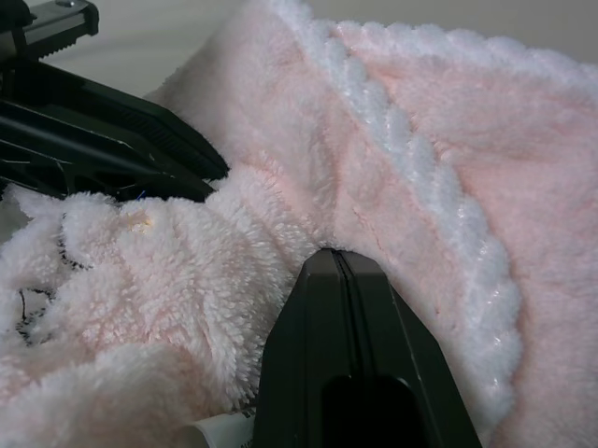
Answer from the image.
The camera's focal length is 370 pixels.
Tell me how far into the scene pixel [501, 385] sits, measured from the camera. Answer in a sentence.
Pixel [501, 385] sits about 6.7 centimeters away.
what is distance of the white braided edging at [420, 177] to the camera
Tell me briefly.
Somewhere near 8.4 centimeters.
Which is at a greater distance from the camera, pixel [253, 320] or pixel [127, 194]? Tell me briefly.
Probably pixel [127, 194].
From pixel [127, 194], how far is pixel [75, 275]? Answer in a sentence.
That's roughly 3.6 centimeters.
